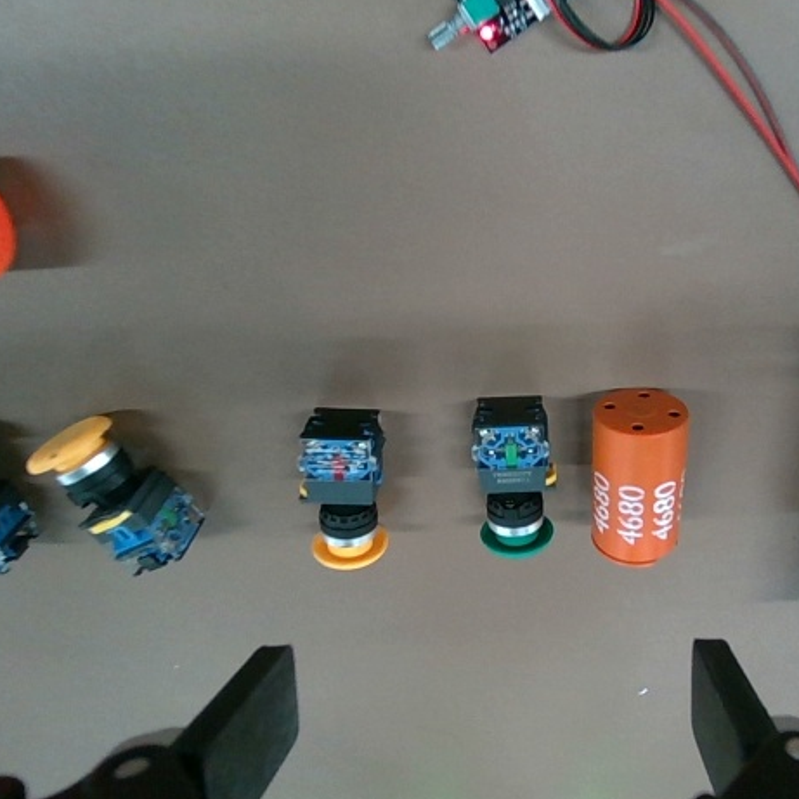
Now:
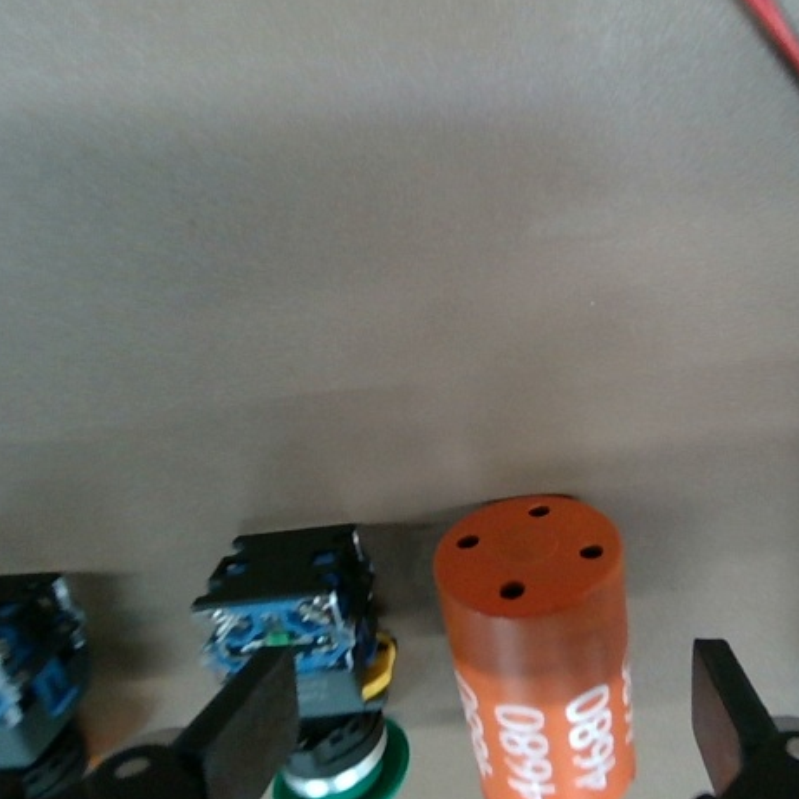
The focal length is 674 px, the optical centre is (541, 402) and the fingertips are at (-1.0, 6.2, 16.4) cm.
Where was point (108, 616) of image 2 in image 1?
[398, 437]
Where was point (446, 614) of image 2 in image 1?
[596, 443]
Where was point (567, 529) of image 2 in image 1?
[660, 403]
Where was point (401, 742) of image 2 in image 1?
[548, 522]
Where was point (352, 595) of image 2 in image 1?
[545, 430]
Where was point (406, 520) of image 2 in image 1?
[567, 397]
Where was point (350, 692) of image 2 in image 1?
[542, 479]
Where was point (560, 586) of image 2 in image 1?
[661, 427]
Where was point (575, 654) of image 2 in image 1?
[664, 461]
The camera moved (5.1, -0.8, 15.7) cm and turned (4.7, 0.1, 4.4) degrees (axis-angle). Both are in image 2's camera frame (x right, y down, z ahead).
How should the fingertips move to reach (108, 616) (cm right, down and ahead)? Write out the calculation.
Match in image 1: (398, 437)
Lens distortion: small
Without the rotation = (398, 437) rotated by (-4.7, -0.1, -4.4) degrees = (401, 504)
Disparity in x = 401 - 108 = 293 px
Pixels from centre = 401 - 541 = -140 px
Depth = (focal length * move right - pixels from centre * move ahead) / disparity = (674 * 5.1 - (-140) * 15.7) / 293 = (3437.4 - (-2198)) / 293 = 5635.4 / 293 = 19.2 cm
Right of the camera ≈ -12.5 cm
Down from the camera ≈ 6.2 cm
Offset = (right, down, depth) - fingertips = (-12.5, 6.2, 19.2) - (-1.0, 6.2, 16.4) = (-11.5, 0.0, 2.8) cm
Between the fingers? no
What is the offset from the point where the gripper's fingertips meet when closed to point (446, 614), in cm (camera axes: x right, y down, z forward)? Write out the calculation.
Match in image 1: (596, 443)
Lens distortion: small
Without the rotation = (596, 443) rotated by (-4.7, -0.1, -4.4) degrees = (600, 494)
Disparity in x = 600 - 446 = 154 px
Pixels from centre = 600 - 541 = 59 px
Depth = (focal length * move right - pixels from centre * move ahead) / disparity = (674 * 5.1 - 59 * 15.7) / 154 = (3437.4 - 926.3) / 154 = 2511.1 / 154 = 16.3 cm
Right of the camera = (x - centre x) * depth / focal length = (446 - 541) * 16.3 / 674 = -2.3 cm
Down from the camera = (y - centre y) * depth / focal length = (614 - 402) * 16.3 / 674 = 5.1 cm
Offset = (right, down, depth) - fingertips = (-2.3, 5.1, 16.3) - (-1.0, 6.2, 16.4) = (-1.3, -1.1, -0.1) cm
Between the fingers? maybe
